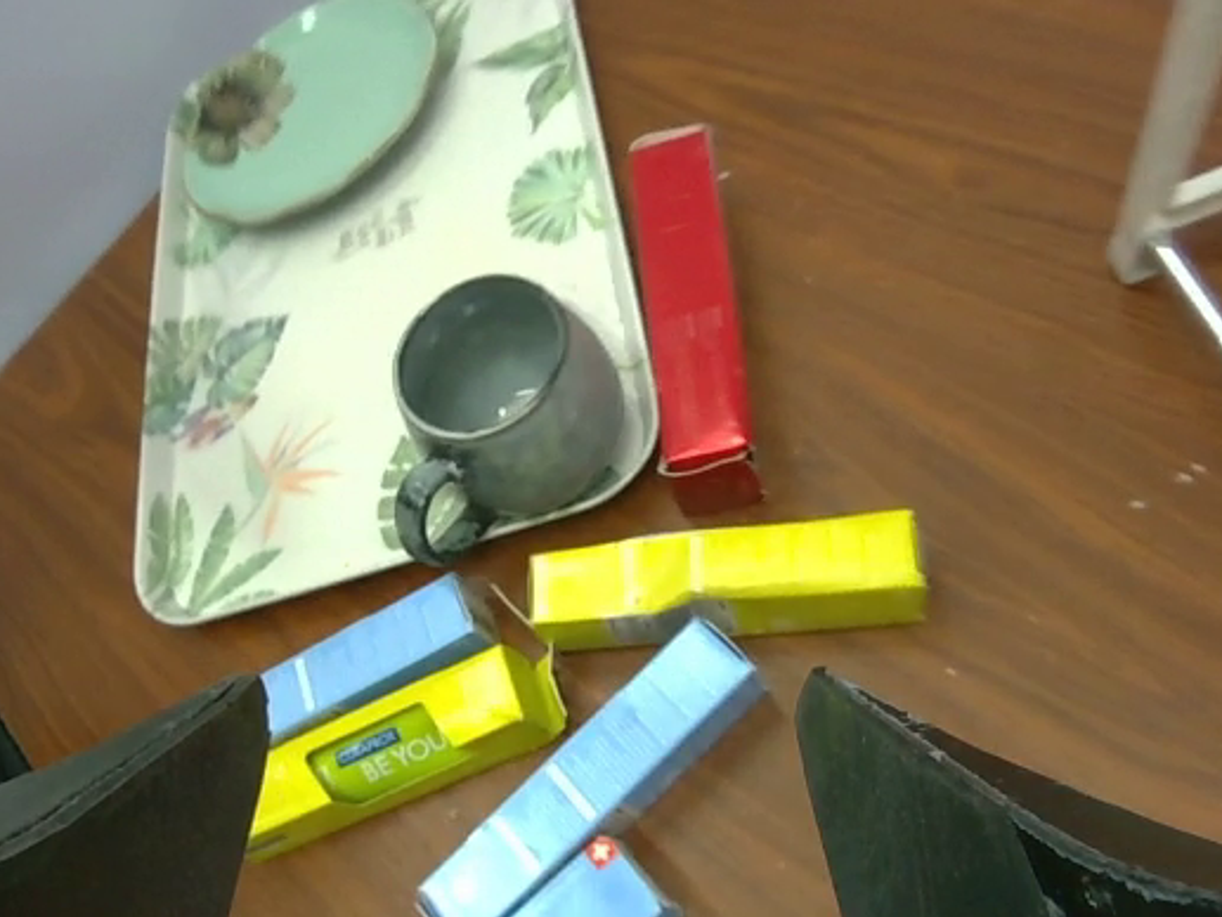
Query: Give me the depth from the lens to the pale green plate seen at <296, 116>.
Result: Approximately 24.7 inches
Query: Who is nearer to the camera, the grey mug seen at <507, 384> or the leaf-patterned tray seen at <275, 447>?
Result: The grey mug
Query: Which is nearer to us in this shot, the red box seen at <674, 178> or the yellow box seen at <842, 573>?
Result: The yellow box
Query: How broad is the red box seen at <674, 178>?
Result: Approximately 1.6 inches
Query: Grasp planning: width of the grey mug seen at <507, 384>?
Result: Approximately 3.8 inches
